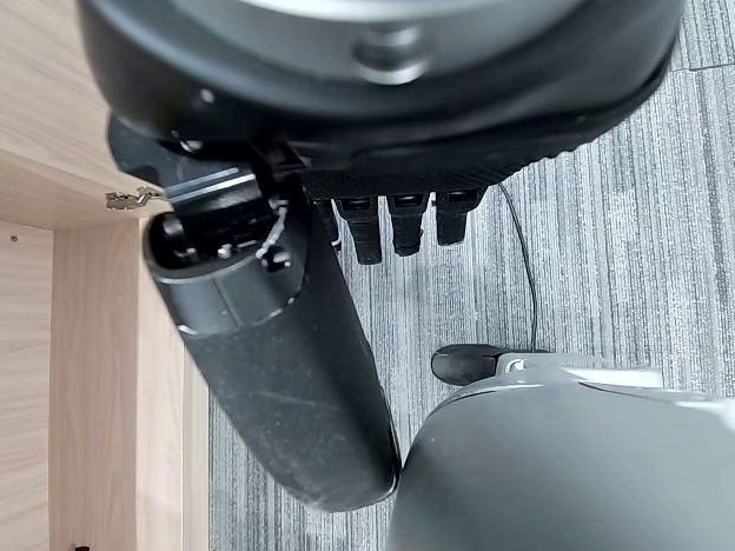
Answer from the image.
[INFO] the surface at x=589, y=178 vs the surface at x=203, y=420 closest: The surface at x=589, y=178.
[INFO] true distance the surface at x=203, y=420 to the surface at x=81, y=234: 425 mm.
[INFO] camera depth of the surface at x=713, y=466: 92 mm.
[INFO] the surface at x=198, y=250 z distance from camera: 64 mm.
